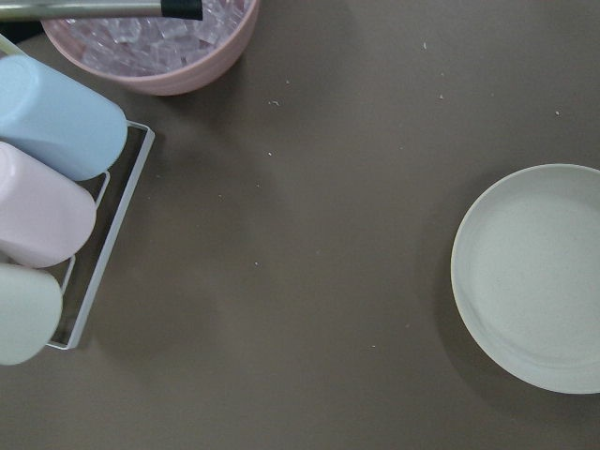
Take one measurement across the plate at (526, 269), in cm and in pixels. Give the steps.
Actual span ≈ 18.7 cm
Opposite edges: (525, 169), (525, 381)
Span in the image = 381 − 169 = 212 px
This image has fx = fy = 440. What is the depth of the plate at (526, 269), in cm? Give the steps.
Distance = focal length × actual span ÷ span in the image = 440 × 18.7 ÷ 212 = 38.8 cm
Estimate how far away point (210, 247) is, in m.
0.423
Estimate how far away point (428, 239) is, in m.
0.414
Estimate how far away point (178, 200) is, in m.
0.433
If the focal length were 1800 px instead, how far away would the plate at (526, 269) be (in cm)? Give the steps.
Distance = focal length × actual span ÷ span in the image = 1800 × 18.7 ÷ 212 = 158.8 cm
